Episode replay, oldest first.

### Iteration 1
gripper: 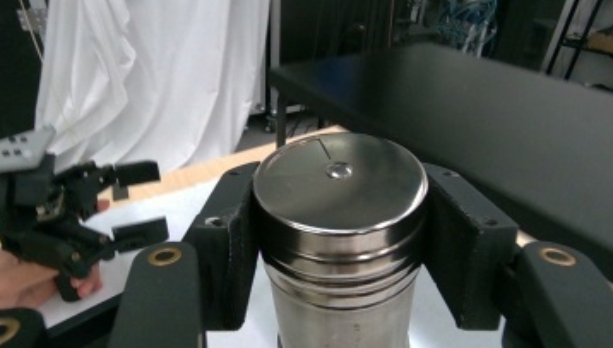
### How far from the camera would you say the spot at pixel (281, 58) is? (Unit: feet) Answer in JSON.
{"estimate_ft": 6.5}

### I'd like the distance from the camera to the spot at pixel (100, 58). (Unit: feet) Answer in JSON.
{"estimate_ft": 4.8}

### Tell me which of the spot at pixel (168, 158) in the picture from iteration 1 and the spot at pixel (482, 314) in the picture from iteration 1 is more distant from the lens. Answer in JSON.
{"estimate": "spot at pixel (168, 158) in the picture from iteration 1"}


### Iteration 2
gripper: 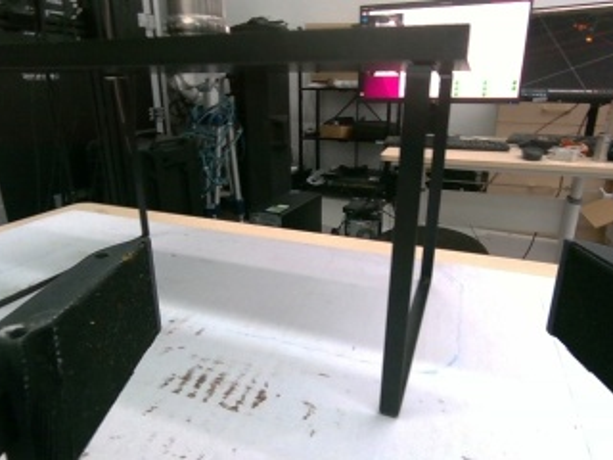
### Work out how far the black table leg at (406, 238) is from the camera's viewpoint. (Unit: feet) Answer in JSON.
{"estimate_ft": 0.7}

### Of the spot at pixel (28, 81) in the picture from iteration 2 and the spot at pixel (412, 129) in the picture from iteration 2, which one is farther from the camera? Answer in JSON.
{"estimate": "spot at pixel (28, 81) in the picture from iteration 2"}

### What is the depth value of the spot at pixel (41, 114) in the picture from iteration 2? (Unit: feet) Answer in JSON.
{"estimate_ft": 6.2}

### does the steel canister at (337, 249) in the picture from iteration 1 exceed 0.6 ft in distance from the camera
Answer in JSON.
{"estimate": false}

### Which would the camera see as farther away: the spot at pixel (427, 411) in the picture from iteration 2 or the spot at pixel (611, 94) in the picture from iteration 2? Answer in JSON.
{"estimate": "spot at pixel (611, 94) in the picture from iteration 2"}

